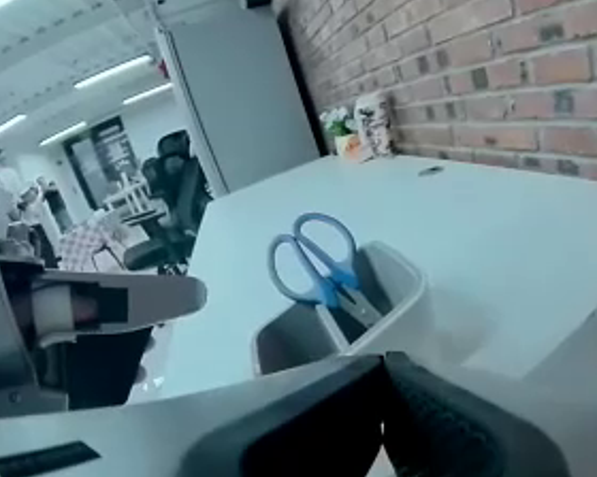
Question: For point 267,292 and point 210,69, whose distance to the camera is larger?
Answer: point 210,69

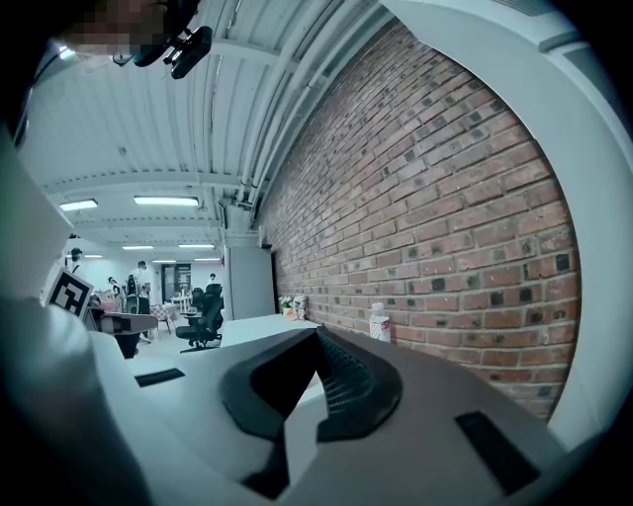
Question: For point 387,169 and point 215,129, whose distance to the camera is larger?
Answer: point 215,129

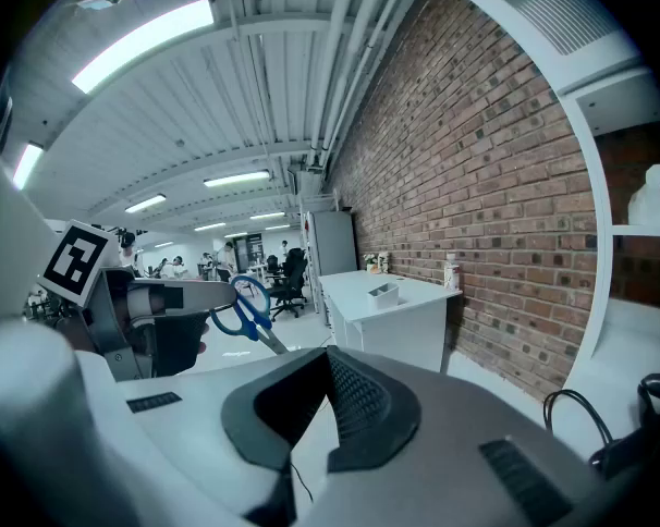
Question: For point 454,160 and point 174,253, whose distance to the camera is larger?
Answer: point 174,253

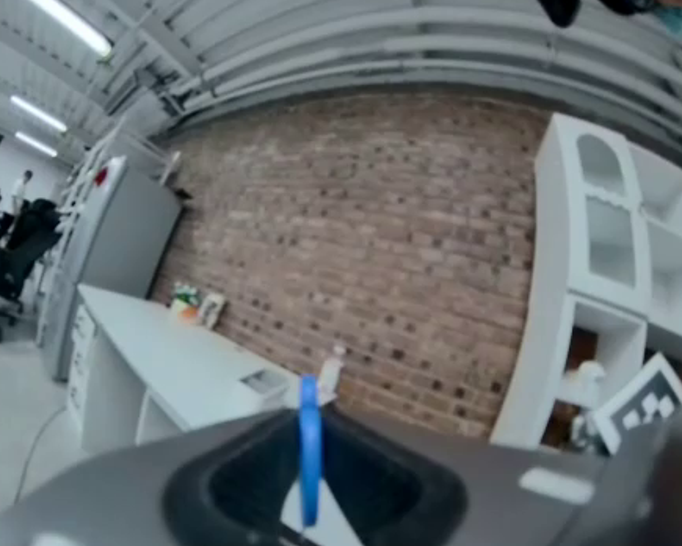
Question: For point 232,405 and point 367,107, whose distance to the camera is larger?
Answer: point 367,107

